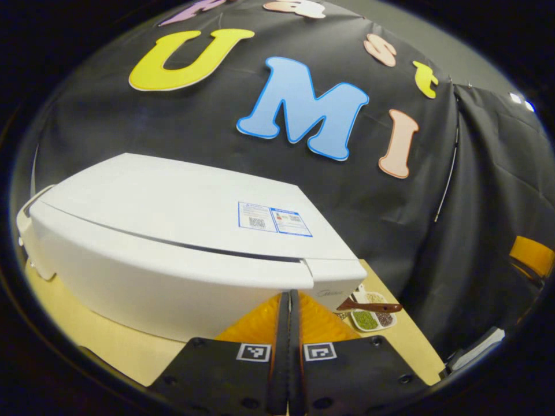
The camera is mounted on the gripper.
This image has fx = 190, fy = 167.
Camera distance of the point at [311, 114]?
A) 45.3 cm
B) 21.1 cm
A
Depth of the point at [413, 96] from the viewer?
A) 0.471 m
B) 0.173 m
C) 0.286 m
A
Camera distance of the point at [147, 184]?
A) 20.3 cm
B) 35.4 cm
A
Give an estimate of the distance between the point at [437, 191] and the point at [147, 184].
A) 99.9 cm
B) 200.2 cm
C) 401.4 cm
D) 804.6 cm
A
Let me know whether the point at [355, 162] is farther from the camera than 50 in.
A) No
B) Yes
A
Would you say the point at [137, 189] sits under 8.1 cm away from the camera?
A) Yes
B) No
B
